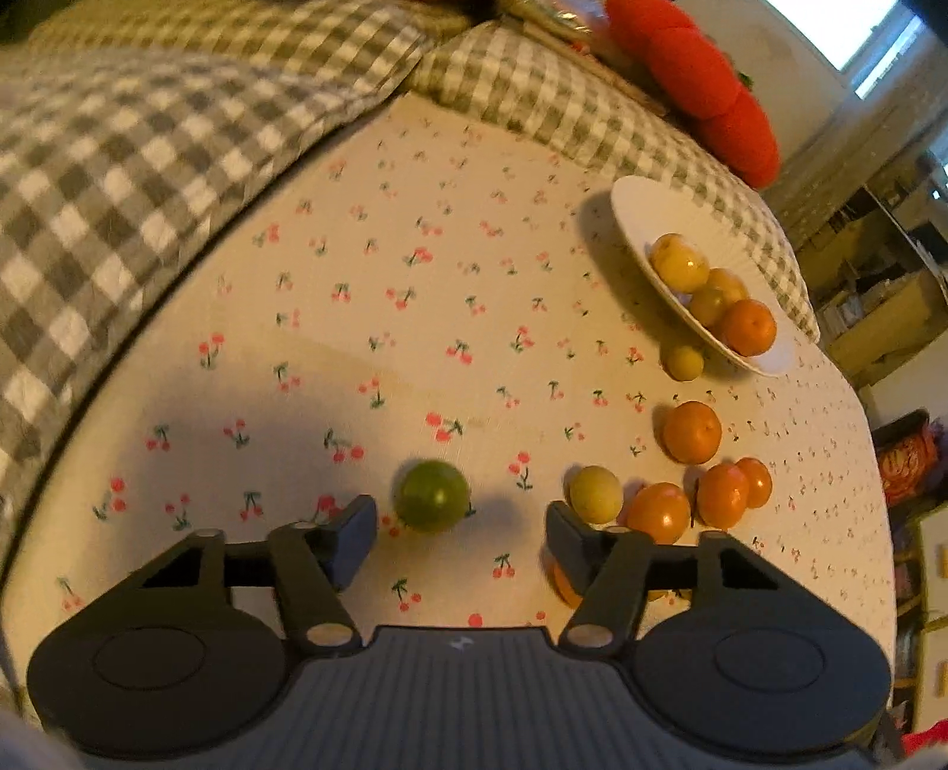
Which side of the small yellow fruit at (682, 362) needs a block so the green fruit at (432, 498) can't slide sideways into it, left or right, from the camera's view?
Left
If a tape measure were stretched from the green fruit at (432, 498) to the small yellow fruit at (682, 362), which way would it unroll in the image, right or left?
Right
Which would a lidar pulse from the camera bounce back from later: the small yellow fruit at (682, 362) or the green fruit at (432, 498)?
The small yellow fruit
